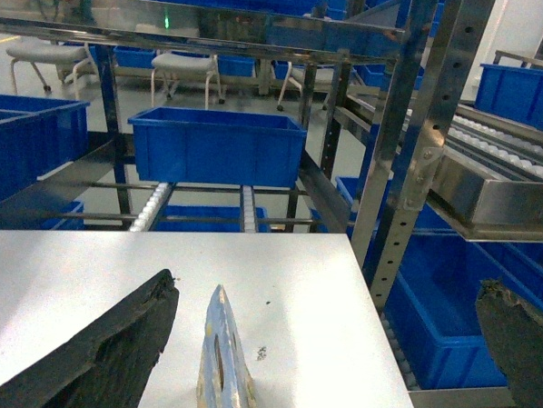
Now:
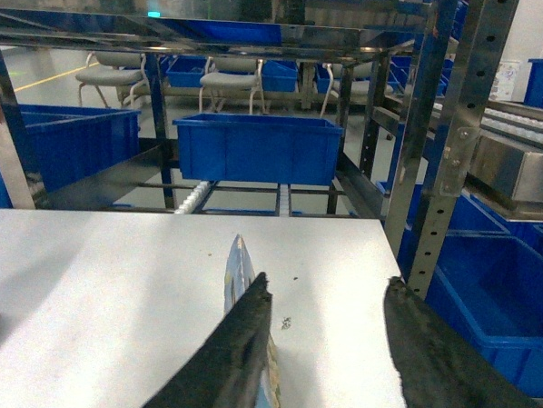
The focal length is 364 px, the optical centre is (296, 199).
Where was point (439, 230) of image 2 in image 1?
[401, 241]
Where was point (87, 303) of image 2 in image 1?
[46, 343]
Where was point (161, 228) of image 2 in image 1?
[122, 250]
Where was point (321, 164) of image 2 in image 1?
[285, 166]
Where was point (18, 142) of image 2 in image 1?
out of view
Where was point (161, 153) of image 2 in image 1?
[113, 149]
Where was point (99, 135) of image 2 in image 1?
[43, 133]
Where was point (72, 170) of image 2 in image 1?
[13, 174]
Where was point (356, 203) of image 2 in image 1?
[318, 204]
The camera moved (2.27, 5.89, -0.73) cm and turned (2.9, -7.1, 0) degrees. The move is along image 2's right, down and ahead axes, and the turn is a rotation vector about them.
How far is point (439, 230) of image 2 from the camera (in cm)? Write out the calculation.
Match in image 1: (401, 241)
Lens distortion: small
Without the rotation = (401, 241) rotated by (-2.9, 7.1, 0) degrees = (453, 262)
Shift in y = 262 - 230 = 32 px
Pixels from centre = 262 - 199 = 63 px
Depth = (focal length * move down - pixels from centre * move ahead) / shift = (364 * 5.89 - 63 * (-0.73)) / 32 = (2143.96 - (-45.99)) / 32 = 2189.95 / 32 = 68.4 cm
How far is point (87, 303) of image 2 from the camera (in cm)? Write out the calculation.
Match in image 1: (46, 343)
Lens distortion: small
Without the rotation = (46, 343) rotated by (-2.9, 7.1, 0) degrees = (103, 353)
Shift in y = 353 - 303 = 50 px
Pixels from centre = 353 - 199 = 154 px
Depth = (focal length * move down - pixels from centre * move ahead) / shift = (364 * 5.89 - 154 * (-0.73)) / 50 = (2143.96 - (-112.42)) / 50 = 2256.38 / 50 = 45.1 cm
